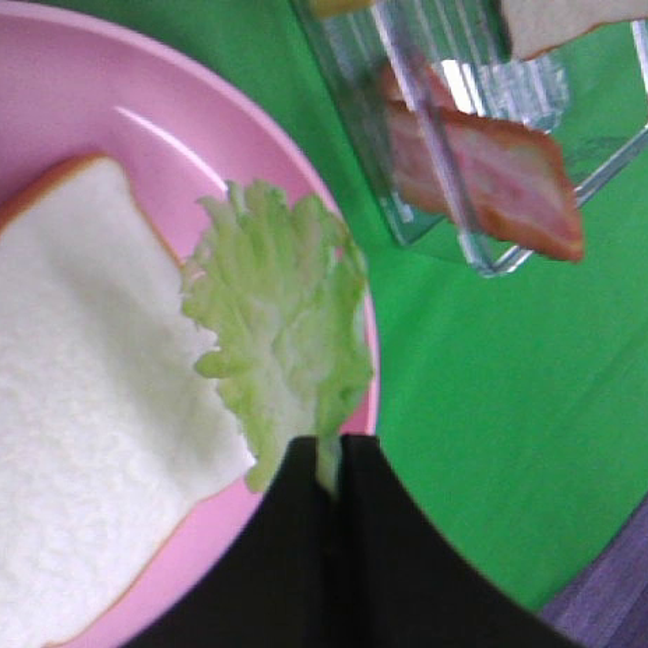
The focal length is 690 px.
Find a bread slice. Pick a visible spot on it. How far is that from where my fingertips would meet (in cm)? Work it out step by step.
Where the fingertips would meet: pixel (327, 485), depth ≈ 12.1 cm
Bread slice: pixel (56, 433), depth ≈ 17.6 cm
Forward = object depth - fingertip depth = 17.6 - 12.1 = 5.5 cm
Right of the fingertips ≈ -6.9 cm
Down from the fingertips ≈ 0.1 cm
Total distance = √(forward² + right² + down²) = √(5.5² + (-6.9)² + 0.1²) = 8.8 cm
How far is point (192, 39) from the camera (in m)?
0.218
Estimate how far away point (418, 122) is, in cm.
22.5
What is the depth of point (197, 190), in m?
0.211
